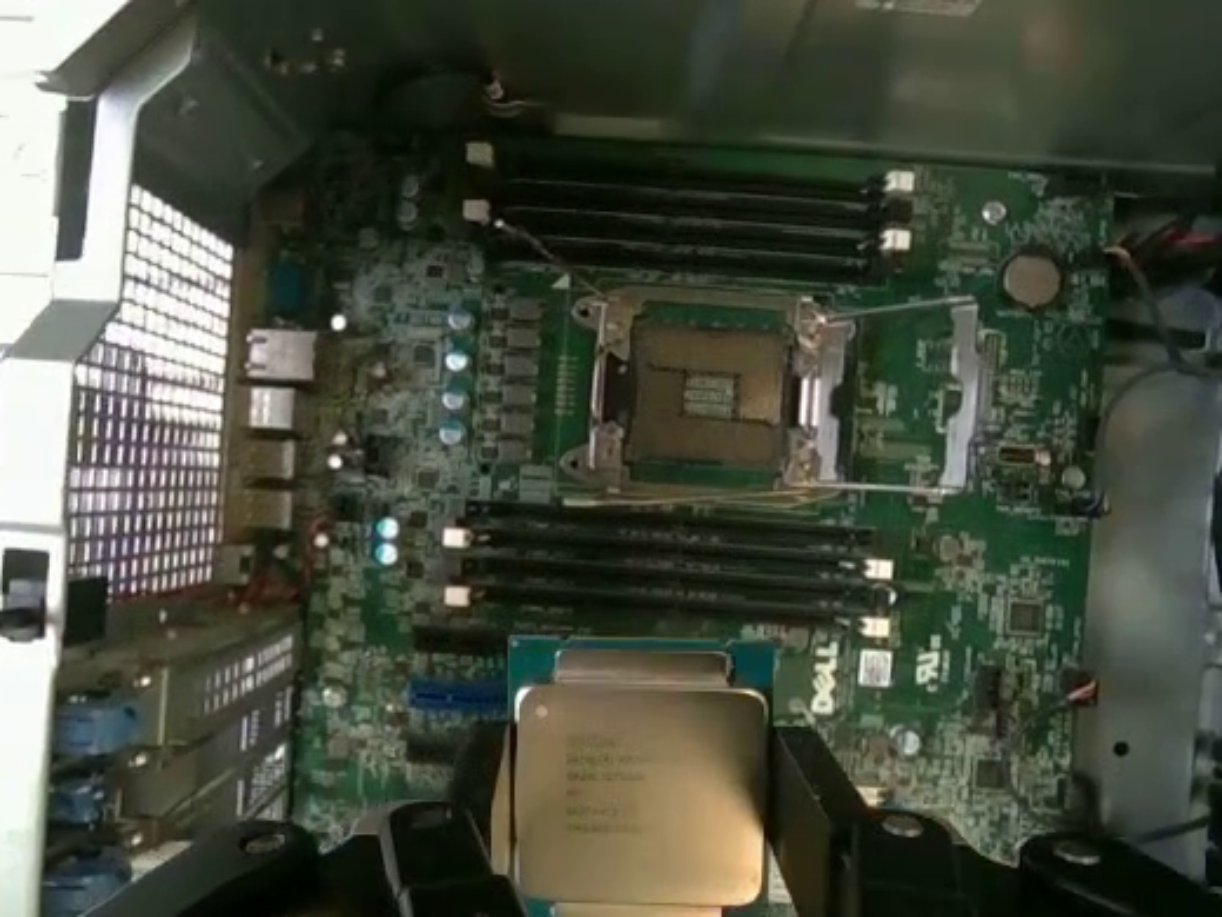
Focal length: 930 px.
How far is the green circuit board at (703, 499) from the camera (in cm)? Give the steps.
Real size: about 28.2 cm
Edge pixels: (301, 487), (1083, 511)
Size in pixels = sqrt((1083 - 301)^2 + (511 - 487)^2) = 782 px
Distance = focal length * real size / size in pixels = 930 * 28.2 / 782 = 33.5 cm
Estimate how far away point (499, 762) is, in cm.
13.2
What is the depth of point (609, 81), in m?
0.299
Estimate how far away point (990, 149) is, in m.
0.324
